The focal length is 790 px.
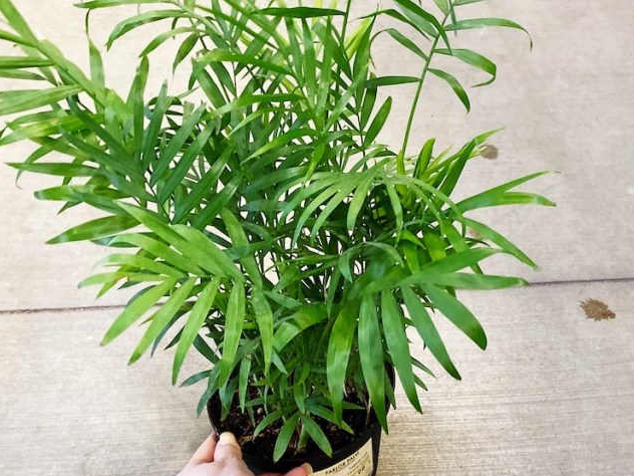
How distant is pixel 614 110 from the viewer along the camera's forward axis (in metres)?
1.76

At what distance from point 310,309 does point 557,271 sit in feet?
2.83

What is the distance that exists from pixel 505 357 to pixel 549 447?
0.17 m

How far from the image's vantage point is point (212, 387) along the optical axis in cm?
90

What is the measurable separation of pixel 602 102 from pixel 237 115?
1.23m

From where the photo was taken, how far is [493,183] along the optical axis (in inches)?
64.0

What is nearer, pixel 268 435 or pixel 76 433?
pixel 268 435

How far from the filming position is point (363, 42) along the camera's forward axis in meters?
0.84

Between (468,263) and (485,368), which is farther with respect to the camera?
(485,368)

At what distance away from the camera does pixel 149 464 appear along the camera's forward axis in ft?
4.18

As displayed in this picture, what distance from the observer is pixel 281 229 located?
2.78 ft

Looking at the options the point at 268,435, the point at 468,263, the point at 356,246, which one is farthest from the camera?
the point at 268,435

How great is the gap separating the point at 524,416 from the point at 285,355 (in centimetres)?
59

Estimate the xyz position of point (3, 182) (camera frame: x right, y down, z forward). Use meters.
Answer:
(-0.65, -0.12, 1.65)

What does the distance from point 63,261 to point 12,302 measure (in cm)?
12

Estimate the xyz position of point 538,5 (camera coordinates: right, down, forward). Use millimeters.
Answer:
(564, -592, 2005)

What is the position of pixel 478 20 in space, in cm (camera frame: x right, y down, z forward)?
(17, -22, 81)

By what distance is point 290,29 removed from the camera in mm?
794

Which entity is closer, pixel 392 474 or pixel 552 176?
pixel 392 474

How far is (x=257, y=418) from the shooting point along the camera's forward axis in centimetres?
106

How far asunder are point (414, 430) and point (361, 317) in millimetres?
671

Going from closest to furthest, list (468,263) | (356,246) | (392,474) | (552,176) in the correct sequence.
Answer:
1. (468,263)
2. (356,246)
3. (392,474)
4. (552,176)

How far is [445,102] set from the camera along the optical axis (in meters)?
1.79
